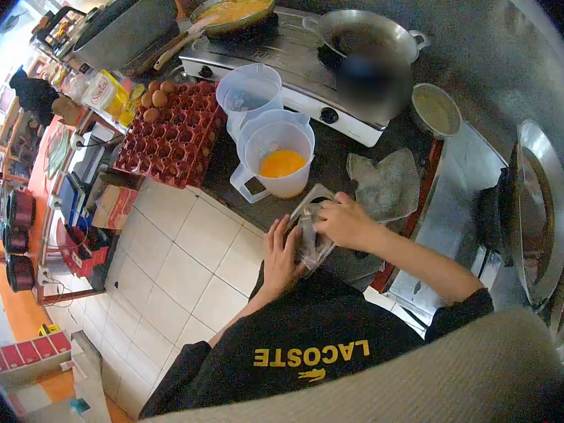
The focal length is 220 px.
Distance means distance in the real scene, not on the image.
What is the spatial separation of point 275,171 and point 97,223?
4.937 ft

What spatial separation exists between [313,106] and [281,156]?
0.154 m

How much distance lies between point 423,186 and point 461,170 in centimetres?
21.0

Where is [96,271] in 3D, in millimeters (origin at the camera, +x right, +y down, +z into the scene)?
(-1711, 562, 1391)

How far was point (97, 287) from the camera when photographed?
1.488m

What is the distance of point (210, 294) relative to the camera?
1.419 meters

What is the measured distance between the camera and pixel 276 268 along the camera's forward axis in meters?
0.422

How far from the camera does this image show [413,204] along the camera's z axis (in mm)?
499

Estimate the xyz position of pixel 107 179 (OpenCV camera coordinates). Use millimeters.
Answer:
(-1254, -230, 1172)

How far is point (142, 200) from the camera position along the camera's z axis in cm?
148.0

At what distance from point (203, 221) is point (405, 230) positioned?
1.346m

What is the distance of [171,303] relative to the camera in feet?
4.577

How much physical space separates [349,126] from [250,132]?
0.282 meters

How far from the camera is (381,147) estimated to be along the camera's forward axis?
20.36 inches

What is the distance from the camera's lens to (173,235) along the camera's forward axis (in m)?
1.511

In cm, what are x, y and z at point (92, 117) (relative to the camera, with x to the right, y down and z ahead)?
(-181.9, -90.5, 133.2)

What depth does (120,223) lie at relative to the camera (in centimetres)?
140.4
